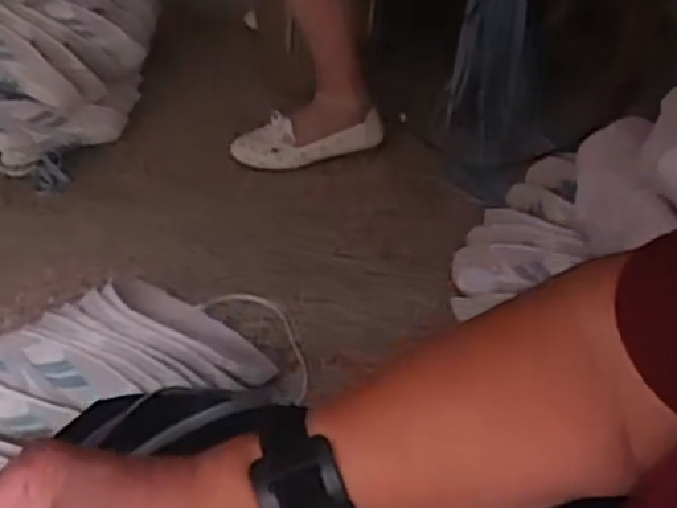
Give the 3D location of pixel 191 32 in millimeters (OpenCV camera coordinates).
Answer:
(-267, -401, 1397)

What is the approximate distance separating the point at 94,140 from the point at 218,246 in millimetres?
299

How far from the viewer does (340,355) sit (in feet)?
3.322

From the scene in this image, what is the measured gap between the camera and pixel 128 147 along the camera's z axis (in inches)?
49.90

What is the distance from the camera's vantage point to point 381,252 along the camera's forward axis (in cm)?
112.9

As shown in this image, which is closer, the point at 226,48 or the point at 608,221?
the point at 608,221

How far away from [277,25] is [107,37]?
0.310 m

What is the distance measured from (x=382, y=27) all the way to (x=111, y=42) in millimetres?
432

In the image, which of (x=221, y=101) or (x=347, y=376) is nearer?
(x=347, y=376)

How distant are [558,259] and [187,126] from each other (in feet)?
2.233

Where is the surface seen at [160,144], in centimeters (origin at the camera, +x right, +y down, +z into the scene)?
(-29.3, -18.0, 127.9)

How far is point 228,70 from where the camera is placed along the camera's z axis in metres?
1.396

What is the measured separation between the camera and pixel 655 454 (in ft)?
1.055

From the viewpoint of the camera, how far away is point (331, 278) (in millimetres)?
1089

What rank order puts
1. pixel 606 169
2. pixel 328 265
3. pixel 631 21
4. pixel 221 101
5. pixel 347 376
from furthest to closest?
pixel 221 101
pixel 631 21
pixel 328 265
pixel 347 376
pixel 606 169

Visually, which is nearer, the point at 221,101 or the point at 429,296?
the point at 429,296

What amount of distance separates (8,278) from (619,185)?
0.808 meters

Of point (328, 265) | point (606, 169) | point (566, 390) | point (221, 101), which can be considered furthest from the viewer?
point (221, 101)

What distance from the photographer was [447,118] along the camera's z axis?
48.21 inches

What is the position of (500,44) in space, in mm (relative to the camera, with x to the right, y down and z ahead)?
(237, -309, 1150)

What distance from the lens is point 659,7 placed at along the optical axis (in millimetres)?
1230

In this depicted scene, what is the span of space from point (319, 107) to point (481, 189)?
0.925 ft

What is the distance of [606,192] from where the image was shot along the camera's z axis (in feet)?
2.715
